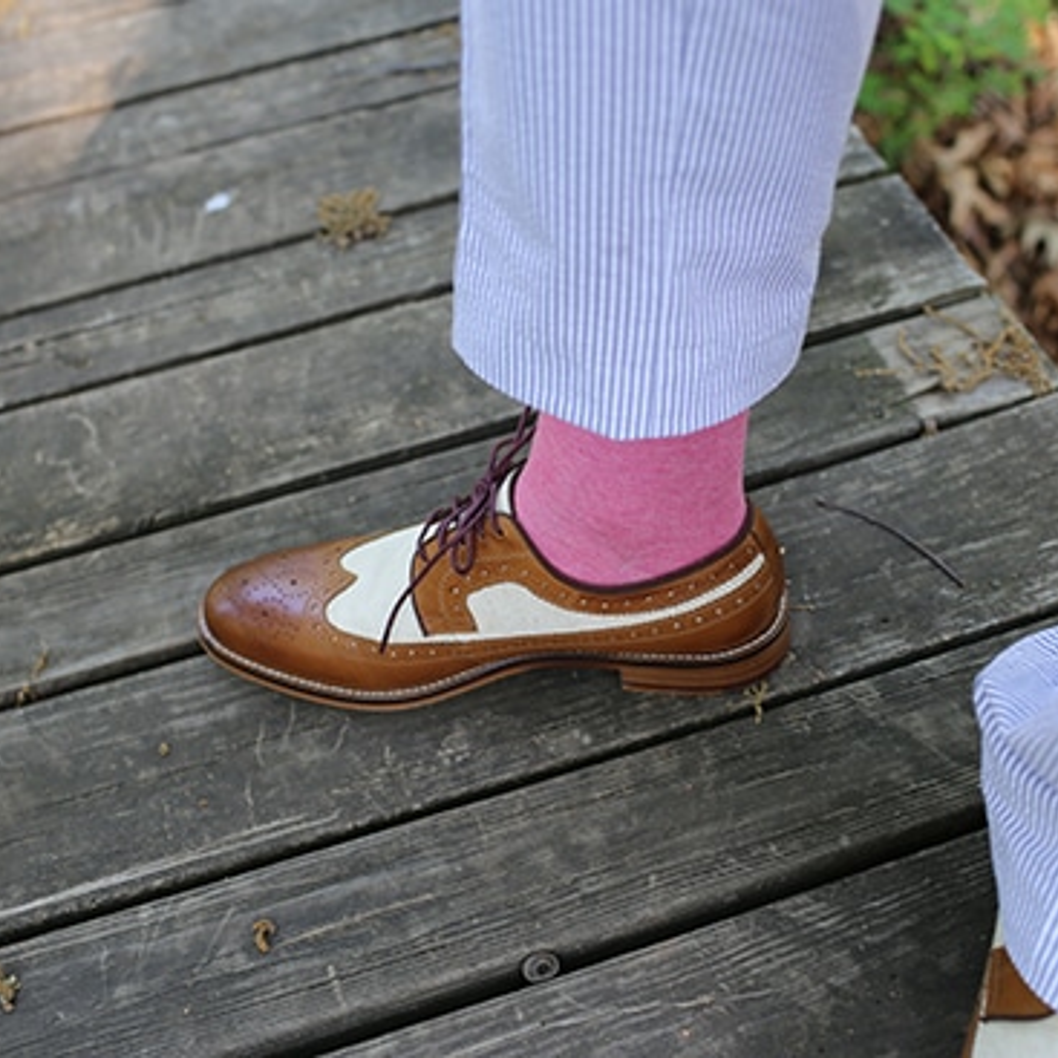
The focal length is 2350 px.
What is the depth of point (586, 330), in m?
0.983
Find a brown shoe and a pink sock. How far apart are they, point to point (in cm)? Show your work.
Brown shoe: pixel (488, 612), depth ≈ 116.6 cm
Pink sock: pixel (632, 500), depth ≈ 110.3 cm
Difference in the image plane ≈ 8.9 cm
Depth difference = 116.6 − 110.3 = 6.3 cm
Distance = √(difference in the image plane² + depth difference²) = √(8.9² + 6.3²) = 10.9 cm
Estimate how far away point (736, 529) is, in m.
1.153
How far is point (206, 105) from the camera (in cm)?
156.9
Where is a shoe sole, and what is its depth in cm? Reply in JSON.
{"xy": [482, 676], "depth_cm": 118.6}
